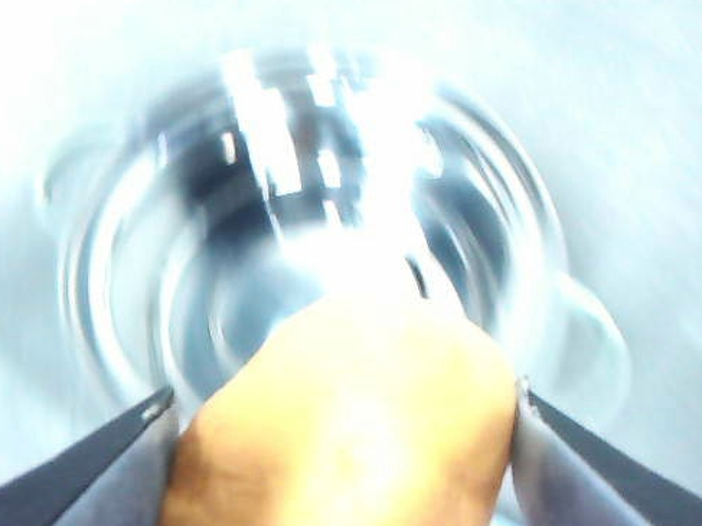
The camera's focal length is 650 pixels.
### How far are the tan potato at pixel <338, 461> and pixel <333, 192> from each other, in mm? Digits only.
309

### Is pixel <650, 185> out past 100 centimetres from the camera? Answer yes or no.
No

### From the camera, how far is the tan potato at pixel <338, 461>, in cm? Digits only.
9.6

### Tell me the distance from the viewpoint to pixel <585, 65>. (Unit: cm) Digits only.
50.9

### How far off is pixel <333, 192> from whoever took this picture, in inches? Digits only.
15.6

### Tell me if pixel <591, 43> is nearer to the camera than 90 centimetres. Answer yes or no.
Yes

